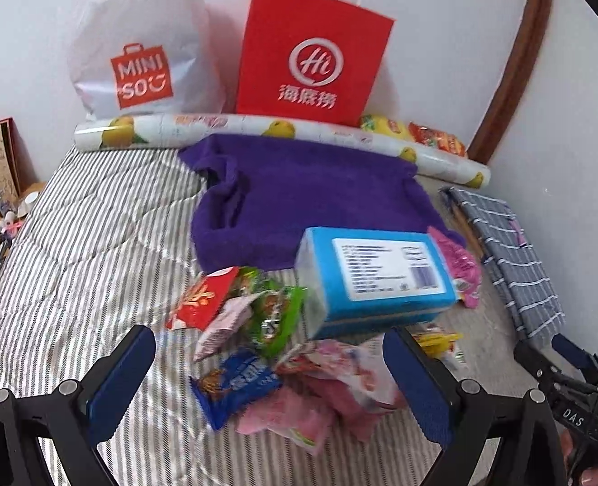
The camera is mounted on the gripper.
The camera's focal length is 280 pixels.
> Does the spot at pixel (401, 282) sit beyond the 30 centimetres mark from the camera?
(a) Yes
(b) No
(b) No
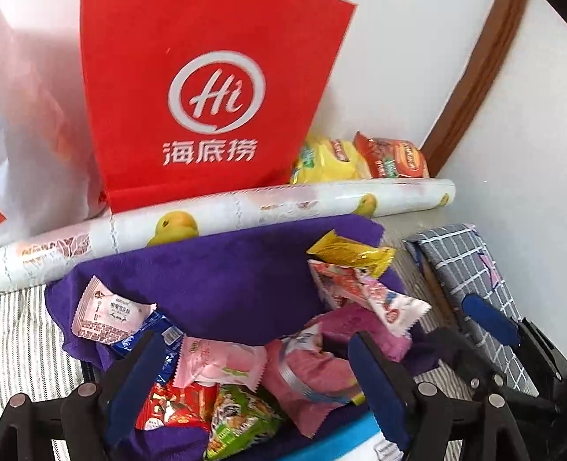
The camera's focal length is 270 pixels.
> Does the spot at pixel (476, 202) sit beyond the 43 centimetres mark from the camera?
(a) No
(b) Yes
(b) Yes
